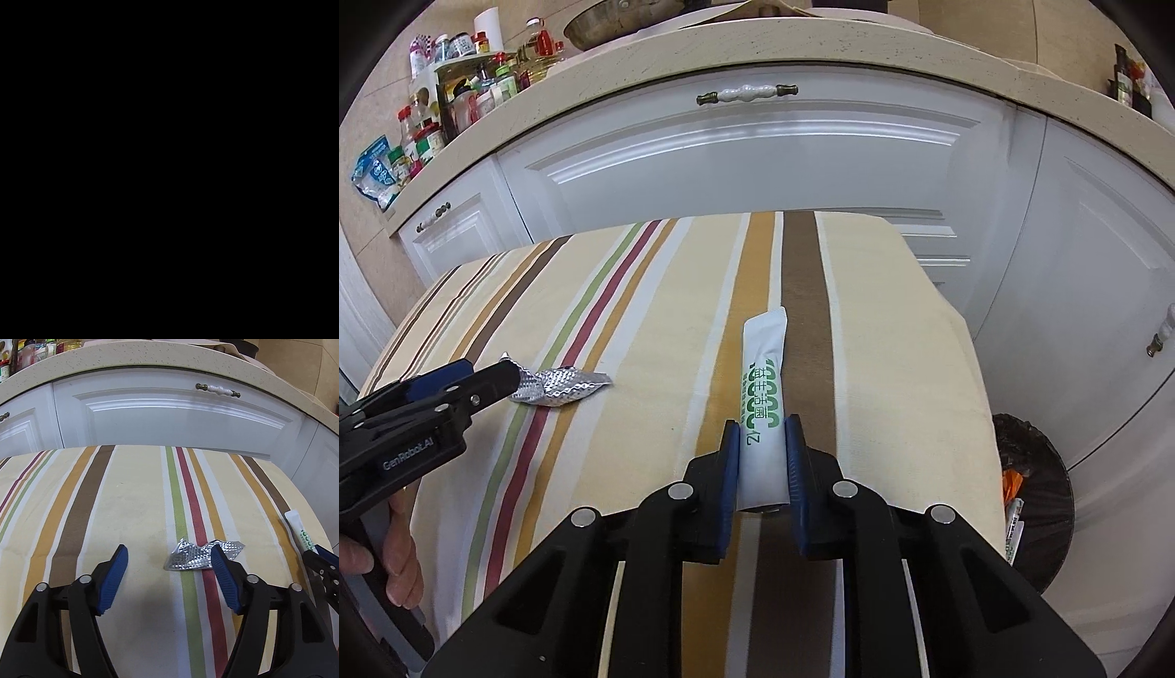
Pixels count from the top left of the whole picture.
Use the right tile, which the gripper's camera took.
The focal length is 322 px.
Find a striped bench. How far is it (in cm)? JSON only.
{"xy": [888, 365], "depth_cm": 15.7}
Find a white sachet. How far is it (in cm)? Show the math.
Location: (763, 375)
Edge pixels: (740, 409), (782, 409)
Apparent span = 782 - 740 = 42 px
Real span ≈ 1.6 cm
Distance = focal length * real span / apparent span = 322 * 1.6 / 42 = 12.3 cm
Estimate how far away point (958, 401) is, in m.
0.14
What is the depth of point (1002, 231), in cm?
41.2
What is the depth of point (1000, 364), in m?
0.48
